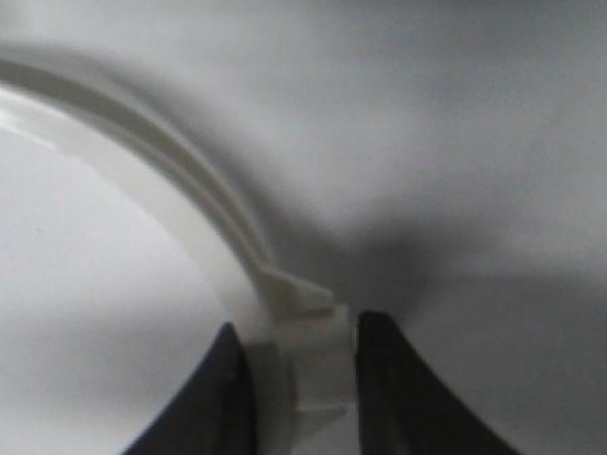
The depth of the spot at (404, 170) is thirteen centimetres.
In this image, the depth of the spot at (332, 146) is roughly twelve centimetres.
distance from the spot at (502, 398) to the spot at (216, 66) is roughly nine centimetres
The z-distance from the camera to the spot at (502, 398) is fourteen centimetres.
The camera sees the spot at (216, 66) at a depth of twelve centimetres.
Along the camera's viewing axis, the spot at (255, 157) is thirteen centimetres out.
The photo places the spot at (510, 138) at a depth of twelve centimetres.
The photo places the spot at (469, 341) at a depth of thirteen centimetres.
